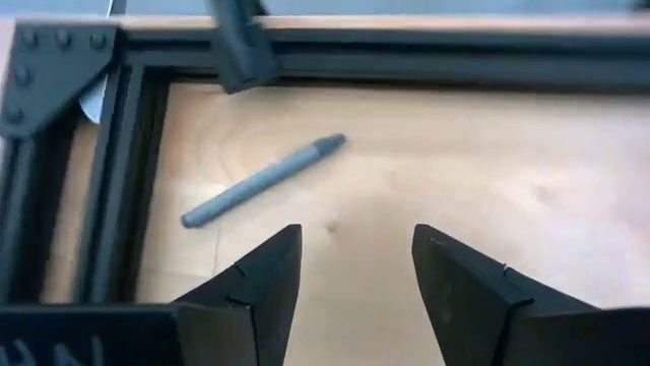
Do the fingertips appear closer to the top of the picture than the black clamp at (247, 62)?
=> No.
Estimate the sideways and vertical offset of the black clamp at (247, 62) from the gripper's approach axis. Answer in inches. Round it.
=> Move 2 inches to the left and 2 inches up.
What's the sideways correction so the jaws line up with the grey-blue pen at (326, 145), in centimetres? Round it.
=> 1 centimetre to the left, approximately.
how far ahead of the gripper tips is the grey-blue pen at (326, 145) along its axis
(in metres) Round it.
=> Approximately 0.06 metres.
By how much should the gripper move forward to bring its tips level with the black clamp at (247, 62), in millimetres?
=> Something like 51 millimetres.
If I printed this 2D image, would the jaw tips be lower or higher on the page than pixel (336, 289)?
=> The jaw tips are higher in the 2D image.
